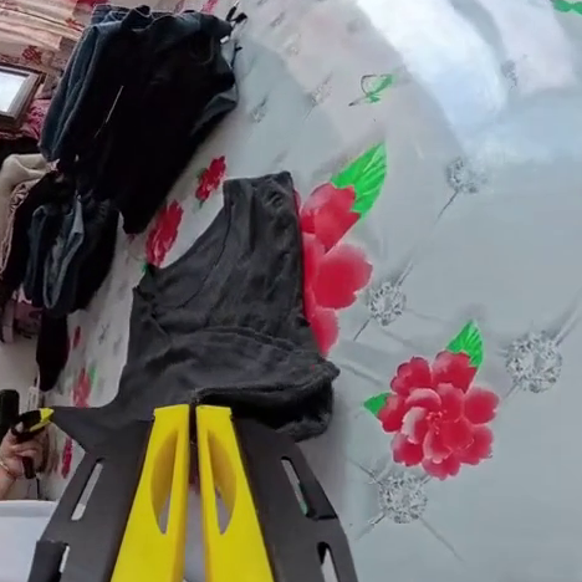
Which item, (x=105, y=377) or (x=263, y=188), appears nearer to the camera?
(x=263, y=188)

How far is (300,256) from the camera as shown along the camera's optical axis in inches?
14.82

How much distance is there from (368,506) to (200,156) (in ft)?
2.106

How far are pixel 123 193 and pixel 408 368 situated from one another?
2.241 ft

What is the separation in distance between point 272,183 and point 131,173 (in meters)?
0.404

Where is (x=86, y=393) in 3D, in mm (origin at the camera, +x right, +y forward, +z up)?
(-574, 840, -267)

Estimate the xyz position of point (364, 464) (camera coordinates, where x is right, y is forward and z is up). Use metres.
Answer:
(0.064, 0.253, -0.128)

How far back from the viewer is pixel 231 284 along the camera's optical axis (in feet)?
1.481

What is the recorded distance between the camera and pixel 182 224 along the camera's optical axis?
0.641 meters

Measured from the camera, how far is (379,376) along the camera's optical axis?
0.276 m

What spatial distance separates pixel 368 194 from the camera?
1.129 feet

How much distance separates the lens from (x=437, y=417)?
234 mm

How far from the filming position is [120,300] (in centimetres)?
80.6

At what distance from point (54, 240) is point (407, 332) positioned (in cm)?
91.8

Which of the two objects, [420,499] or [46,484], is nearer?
[420,499]

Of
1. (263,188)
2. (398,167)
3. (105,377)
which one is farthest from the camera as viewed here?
(105,377)

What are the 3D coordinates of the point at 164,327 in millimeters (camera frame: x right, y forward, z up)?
(-204, 549, -54)

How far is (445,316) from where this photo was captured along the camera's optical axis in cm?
25.7

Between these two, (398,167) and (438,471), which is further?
(398,167)

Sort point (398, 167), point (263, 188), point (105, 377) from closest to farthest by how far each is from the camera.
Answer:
point (398, 167), point (263, 188), point (105, 377)

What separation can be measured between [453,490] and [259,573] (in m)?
0.203

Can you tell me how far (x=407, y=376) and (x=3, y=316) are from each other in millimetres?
1767

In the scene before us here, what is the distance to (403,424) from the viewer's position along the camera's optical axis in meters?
0.247
